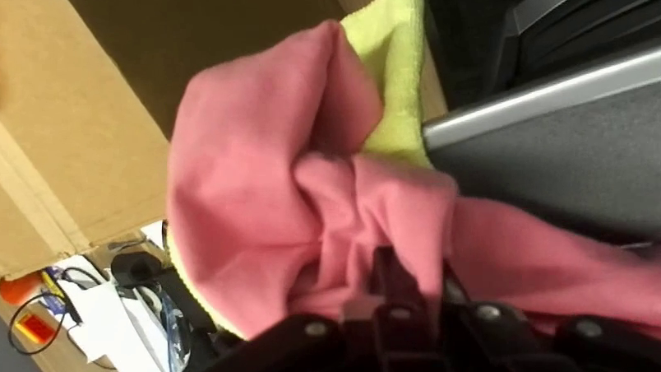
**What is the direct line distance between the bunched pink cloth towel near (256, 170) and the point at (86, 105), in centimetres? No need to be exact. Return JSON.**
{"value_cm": 26}

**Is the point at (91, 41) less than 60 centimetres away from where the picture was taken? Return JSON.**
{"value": true}

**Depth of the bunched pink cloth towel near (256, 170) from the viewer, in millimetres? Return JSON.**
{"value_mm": 179}

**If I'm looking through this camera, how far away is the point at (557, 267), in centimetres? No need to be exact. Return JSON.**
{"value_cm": 16}

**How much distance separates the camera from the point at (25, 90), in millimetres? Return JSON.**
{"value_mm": 413}

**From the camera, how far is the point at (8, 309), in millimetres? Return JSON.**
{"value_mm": 1362}

